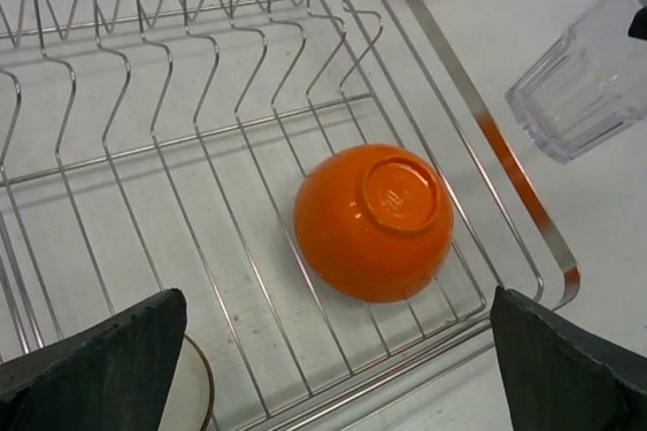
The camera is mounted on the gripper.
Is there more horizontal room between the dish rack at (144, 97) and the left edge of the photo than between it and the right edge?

no

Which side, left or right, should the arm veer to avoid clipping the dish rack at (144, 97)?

right

